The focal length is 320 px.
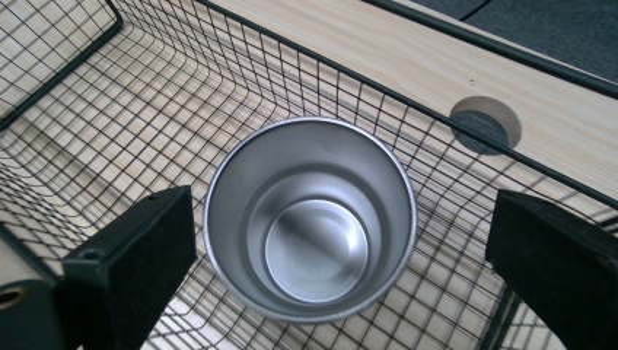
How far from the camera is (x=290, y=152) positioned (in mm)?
145

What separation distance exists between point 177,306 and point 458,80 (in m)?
0.249

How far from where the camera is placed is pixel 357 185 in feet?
0.495

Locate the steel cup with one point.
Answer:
[309, 219]

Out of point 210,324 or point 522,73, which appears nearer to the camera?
point 210,324

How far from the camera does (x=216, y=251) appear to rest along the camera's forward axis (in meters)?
0.113

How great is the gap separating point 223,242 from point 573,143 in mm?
239

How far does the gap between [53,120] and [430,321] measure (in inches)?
11.86

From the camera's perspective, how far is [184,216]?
0.269 ft

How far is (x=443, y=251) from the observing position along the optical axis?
7.50 inches

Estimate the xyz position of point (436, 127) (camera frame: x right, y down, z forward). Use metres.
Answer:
(0.091, -0.033, 0.224)

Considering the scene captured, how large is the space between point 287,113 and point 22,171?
0.651 feet

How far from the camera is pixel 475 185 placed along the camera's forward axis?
0.673 feet

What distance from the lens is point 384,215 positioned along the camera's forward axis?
0.142 meters

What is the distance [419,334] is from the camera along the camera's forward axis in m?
0.173

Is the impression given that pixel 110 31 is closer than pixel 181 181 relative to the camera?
No

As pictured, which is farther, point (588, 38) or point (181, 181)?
point (588, 38)

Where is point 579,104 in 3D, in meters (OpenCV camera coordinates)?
(0.195, -0.051, 0.227)
